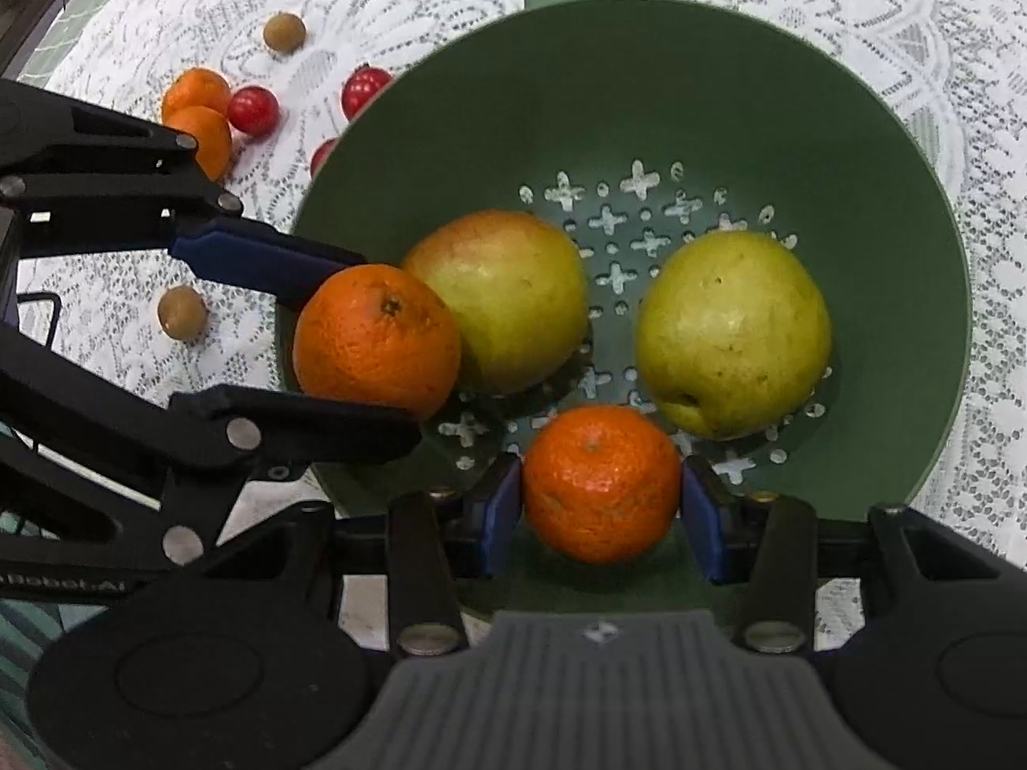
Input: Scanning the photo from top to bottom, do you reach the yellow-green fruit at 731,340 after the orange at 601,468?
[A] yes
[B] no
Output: B
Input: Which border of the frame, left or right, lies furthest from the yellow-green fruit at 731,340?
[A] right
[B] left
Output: B
